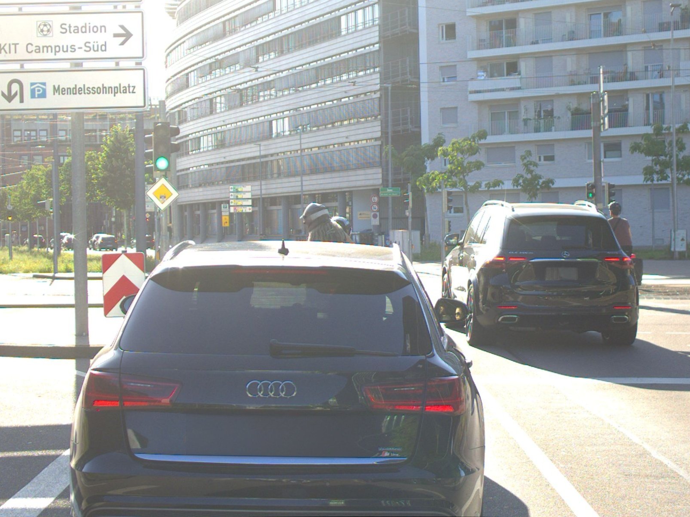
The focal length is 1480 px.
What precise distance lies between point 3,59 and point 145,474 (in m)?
13.5

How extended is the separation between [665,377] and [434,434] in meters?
9.43

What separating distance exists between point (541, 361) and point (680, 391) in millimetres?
2946

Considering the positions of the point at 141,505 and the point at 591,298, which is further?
the point at 591,298

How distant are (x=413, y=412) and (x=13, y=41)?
13780mm

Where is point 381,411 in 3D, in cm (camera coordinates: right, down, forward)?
(15, 61, 597)

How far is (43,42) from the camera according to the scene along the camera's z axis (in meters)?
18.5

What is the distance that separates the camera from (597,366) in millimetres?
15693

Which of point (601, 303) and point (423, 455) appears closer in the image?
point (423, 455)

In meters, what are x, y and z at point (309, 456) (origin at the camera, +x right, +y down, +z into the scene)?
(-0.14, 0.78, 5.89)

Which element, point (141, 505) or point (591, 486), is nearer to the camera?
point (141, 505)

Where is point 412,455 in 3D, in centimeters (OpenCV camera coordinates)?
(27, 78, 588)

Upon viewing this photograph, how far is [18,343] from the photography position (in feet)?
59.5

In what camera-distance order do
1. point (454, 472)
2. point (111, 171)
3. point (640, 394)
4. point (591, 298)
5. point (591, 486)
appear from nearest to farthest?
point (454, 472) < point (591, 486) < point (640, 394) < point (591, 298) < point (111, 171)

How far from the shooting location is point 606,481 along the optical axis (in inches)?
354

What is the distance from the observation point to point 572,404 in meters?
12.8

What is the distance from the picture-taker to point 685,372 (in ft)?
50.0

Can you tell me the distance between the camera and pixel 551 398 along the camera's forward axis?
1309 centimetres

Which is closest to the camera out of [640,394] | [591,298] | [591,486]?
[591,486]

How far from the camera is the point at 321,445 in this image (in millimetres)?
5907

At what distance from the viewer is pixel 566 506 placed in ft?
26.9

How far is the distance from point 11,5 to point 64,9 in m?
0.65

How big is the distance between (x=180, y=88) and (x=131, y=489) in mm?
13006
